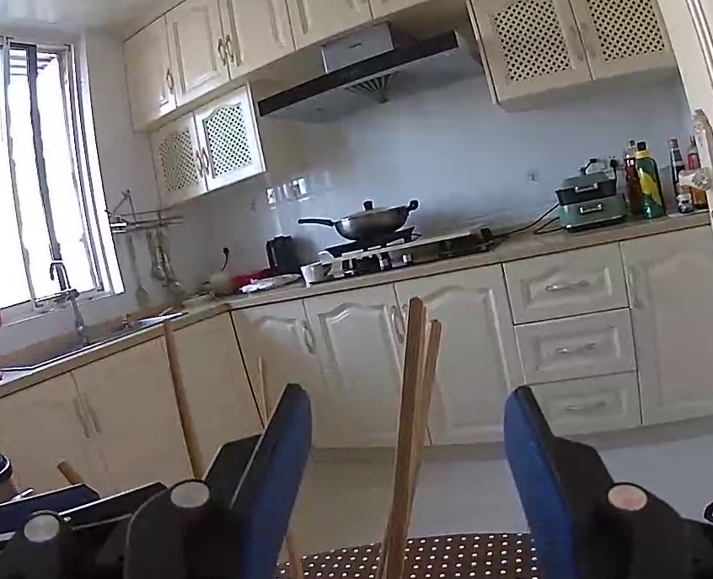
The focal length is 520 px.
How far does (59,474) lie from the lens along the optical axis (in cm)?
134.8

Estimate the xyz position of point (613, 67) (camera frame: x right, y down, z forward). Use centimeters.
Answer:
(89.6, -78.5, 157.1)

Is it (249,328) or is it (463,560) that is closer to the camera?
(463,560)

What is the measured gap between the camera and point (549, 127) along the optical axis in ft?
6.393

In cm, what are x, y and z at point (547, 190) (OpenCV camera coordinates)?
(77.8, -40.7, 201.7)

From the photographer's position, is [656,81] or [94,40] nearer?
[656,81]

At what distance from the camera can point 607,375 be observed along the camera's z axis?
5.172ft

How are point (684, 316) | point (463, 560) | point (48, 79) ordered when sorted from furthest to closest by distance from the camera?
point (48, 79) → point (684, 316) → point (463, 560)

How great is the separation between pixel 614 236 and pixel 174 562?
1.643 m

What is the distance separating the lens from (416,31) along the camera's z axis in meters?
1.954

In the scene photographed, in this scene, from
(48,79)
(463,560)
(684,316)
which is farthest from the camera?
(48,79)

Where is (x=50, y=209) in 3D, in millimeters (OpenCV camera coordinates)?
(-1438, -351, 2121)

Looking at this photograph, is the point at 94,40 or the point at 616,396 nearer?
the point at 616,396

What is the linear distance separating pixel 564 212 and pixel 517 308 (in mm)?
374

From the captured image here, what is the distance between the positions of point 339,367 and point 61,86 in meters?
1.975

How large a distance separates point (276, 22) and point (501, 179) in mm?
1176

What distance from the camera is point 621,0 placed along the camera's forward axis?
1.488m

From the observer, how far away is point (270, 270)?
255.0 cm

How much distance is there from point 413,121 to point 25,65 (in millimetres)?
1926

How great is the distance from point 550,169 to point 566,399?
936mm

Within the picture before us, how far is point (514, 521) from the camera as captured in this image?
1417 mm

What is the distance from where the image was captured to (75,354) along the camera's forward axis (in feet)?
5.006

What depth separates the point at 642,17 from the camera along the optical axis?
146.9 centimetres
